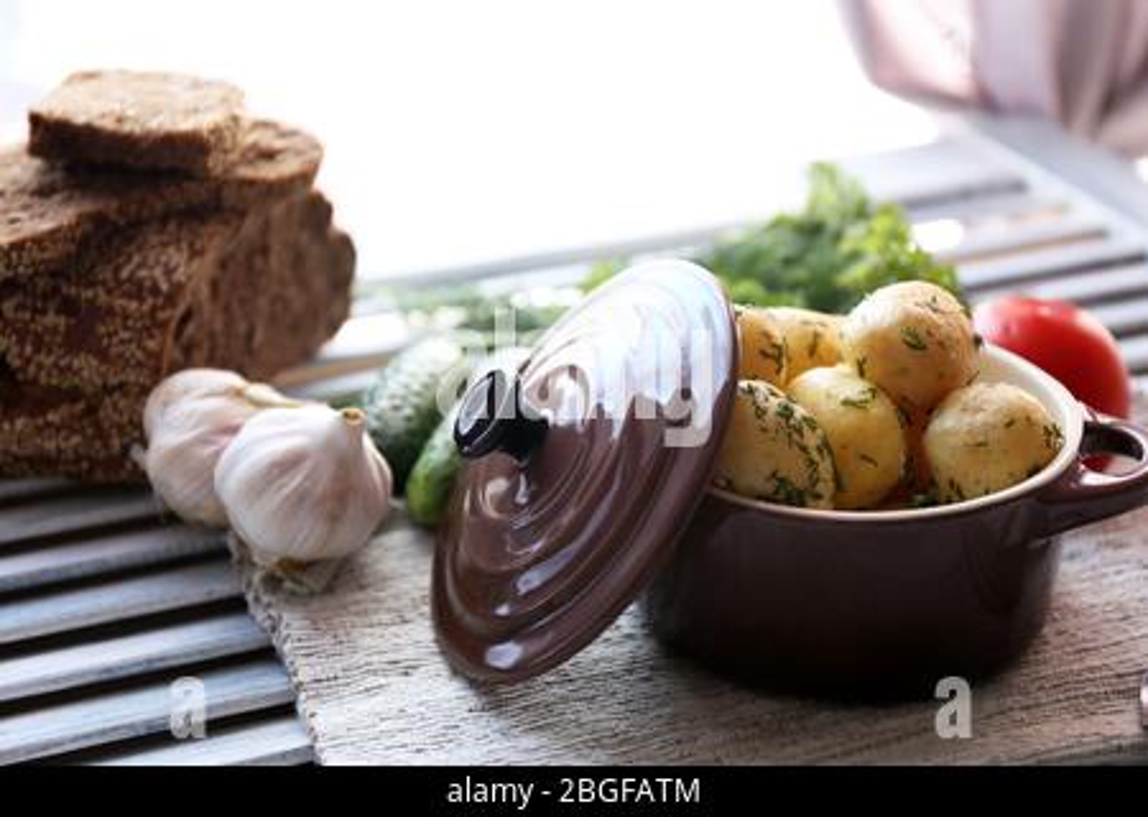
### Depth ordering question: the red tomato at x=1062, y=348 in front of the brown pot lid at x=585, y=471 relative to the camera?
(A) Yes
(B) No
(B) No

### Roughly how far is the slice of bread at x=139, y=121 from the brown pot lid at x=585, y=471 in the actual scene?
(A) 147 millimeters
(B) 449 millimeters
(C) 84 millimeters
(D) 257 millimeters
(D) 257 millimeters

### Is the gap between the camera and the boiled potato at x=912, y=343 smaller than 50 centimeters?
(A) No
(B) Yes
(A) No

